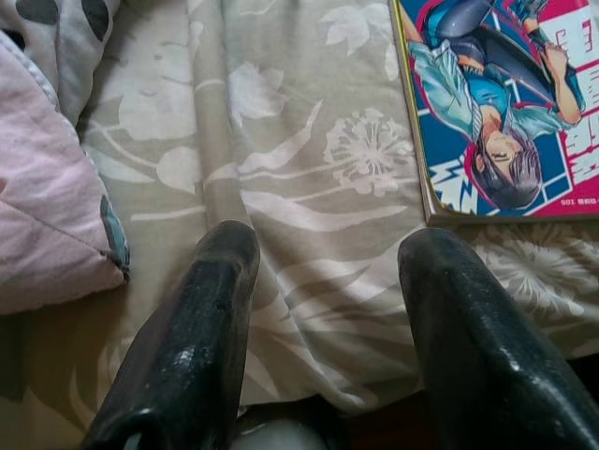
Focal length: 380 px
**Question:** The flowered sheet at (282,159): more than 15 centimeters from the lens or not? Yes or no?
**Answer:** Yes.

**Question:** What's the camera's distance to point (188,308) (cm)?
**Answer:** Roughly 6.3 centimeters.

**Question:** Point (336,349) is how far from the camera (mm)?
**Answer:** About 220 millimeters from the camera.

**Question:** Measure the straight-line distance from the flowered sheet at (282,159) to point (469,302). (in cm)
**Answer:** Estimated: 17.9 centimeters.

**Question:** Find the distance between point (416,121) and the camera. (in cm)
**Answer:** Around 23.4 centimeters.

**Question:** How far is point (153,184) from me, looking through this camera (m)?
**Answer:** Its depth is about 0.212 meters.

